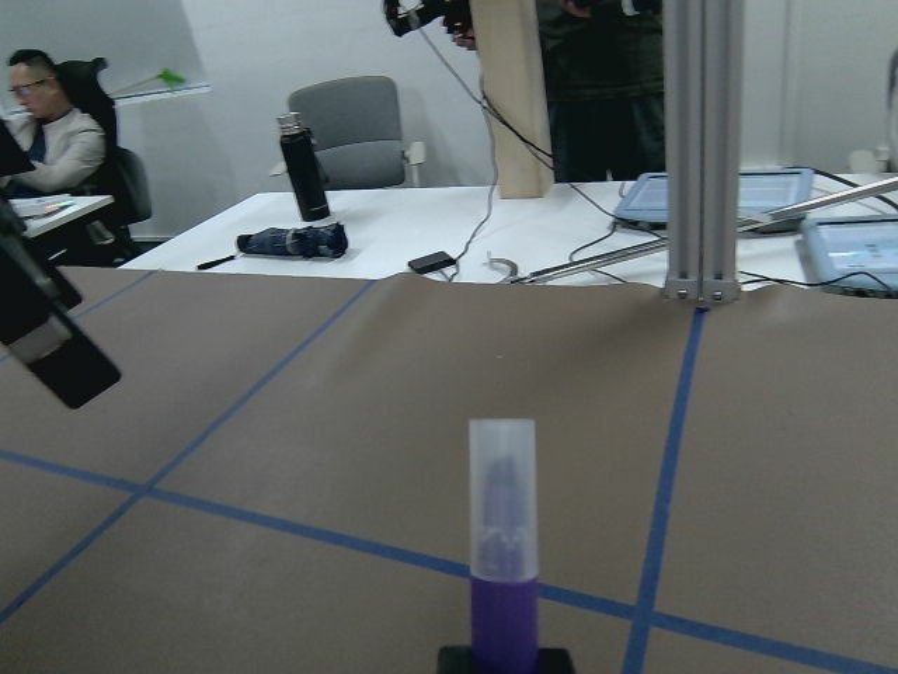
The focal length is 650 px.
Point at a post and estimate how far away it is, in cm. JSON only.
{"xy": [700, 156], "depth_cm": 57.8}
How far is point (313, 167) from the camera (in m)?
1.40
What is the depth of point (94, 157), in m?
2.51
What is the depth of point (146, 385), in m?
0.69
